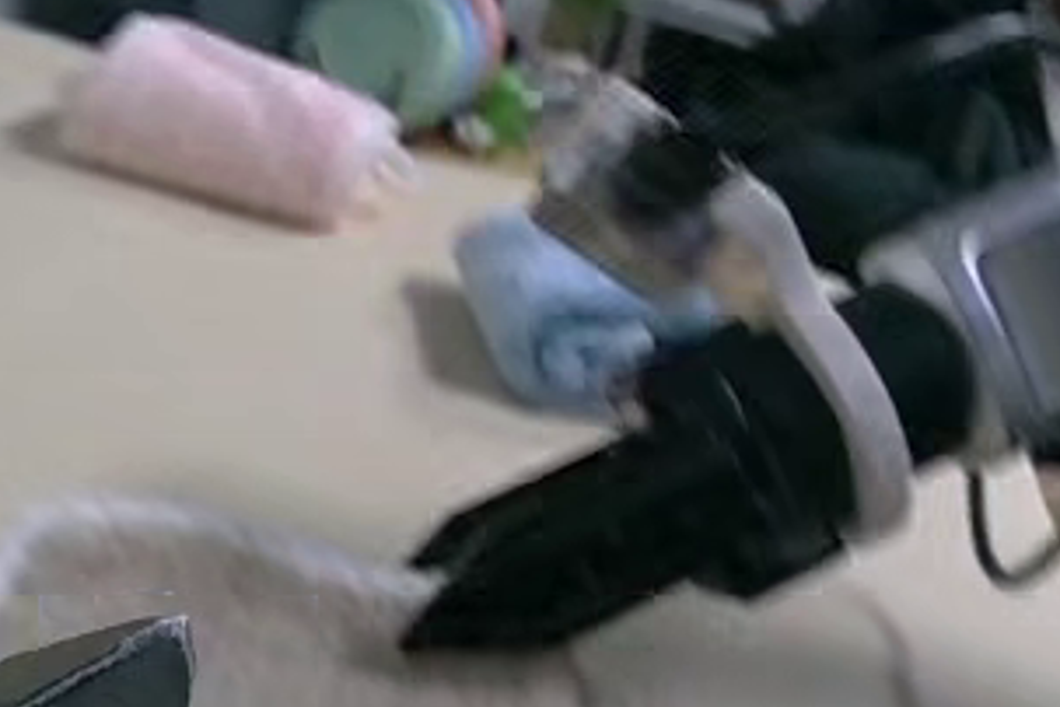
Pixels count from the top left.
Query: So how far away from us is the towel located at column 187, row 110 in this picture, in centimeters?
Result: 58.5 cm
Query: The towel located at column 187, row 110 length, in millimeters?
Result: 152 mm
